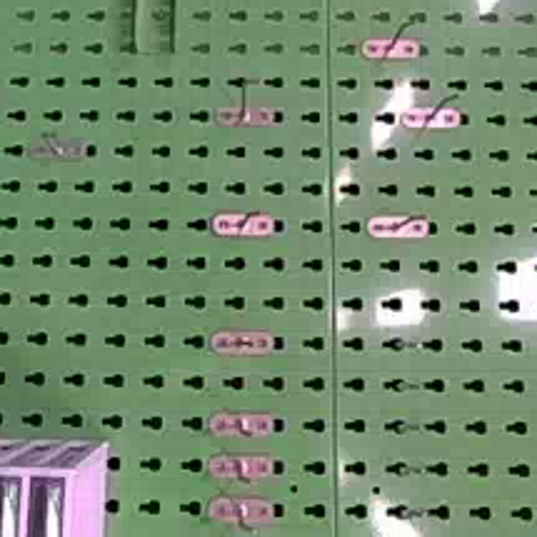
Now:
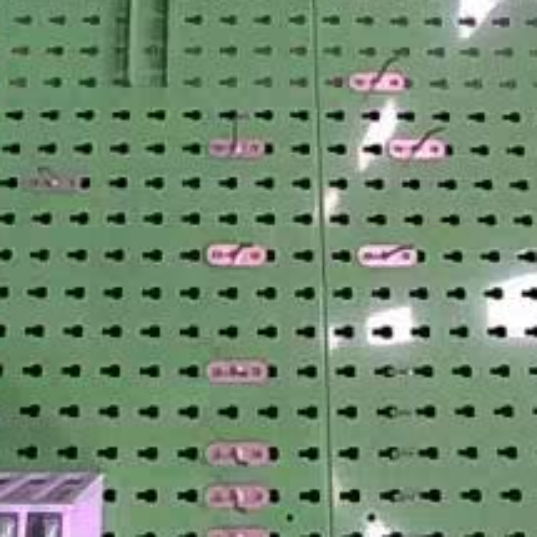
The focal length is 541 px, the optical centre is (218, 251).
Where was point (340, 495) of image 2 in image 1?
[346, 467]
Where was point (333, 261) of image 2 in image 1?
[342, 232]
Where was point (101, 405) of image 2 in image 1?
[106, 374]
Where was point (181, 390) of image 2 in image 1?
[186, 361]
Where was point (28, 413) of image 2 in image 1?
[33, 381]
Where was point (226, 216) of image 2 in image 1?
[233, 185]
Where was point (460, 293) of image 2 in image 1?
[472, 266]
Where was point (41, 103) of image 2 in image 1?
[46, 70]
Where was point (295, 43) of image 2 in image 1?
[307, 8]
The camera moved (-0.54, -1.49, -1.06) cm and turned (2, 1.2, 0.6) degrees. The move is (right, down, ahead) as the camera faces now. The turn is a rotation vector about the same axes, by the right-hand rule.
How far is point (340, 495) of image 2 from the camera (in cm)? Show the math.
Match in image 1: (346, 467)
Lens distortion: small
Without the rotation = (346, 467) rotated by (-2, -1.2, -0.6) degrees = (338, 487)
Shift in y = 487 - 495 = -8 px, too small to triangulate
Depth by eye ~ 67.8 cm
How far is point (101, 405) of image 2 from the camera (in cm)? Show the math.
Match in image 1: (106, 374)
Lens distortion: small
Without the rotation = (106, 374) rotated by (-2, -1.2, -0.6) degrees = (95, 396)
Shift in y = 396 - 405 = -9 px, too small to triangulate
Depth by eye ~ 67.8 cm
